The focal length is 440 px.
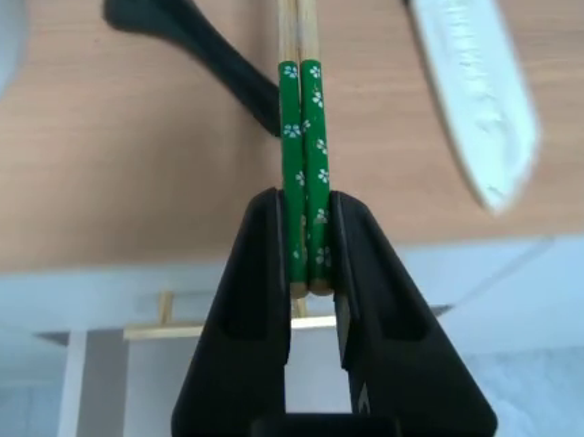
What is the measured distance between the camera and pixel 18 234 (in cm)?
20.9

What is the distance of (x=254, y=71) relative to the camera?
9.59 inches

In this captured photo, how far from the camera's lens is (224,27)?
0.915 feet

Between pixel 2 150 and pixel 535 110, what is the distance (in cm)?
29.3

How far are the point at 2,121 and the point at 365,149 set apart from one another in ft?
0.644

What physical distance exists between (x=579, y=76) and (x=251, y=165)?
0.202 metres

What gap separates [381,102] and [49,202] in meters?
0.185

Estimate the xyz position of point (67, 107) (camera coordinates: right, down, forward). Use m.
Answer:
(-0.127, -0.062, 0.243)

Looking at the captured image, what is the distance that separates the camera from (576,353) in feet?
3.111

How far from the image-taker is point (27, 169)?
225 mm

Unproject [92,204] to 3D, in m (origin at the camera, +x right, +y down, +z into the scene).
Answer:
(-0.100, -0.007, 0.218)

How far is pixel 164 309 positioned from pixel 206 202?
0.459 ft

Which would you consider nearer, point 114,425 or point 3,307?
point 3,307

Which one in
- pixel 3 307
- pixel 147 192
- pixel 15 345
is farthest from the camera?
pixel 15 345

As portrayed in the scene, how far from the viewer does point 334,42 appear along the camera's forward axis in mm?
274

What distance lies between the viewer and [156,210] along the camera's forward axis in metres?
0.219

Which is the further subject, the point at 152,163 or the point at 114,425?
the point at 114,425

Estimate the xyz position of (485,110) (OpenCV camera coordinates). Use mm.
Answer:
(103, -58, 241)

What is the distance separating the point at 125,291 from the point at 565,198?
273 millimetres

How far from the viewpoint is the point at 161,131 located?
0.787 feet

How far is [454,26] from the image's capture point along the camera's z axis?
0.267 meters

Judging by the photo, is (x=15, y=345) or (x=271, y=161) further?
(x=15, y=345)

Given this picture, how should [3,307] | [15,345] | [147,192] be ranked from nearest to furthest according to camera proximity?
1. [147,192]
2. [3,307]
3. [15,345]
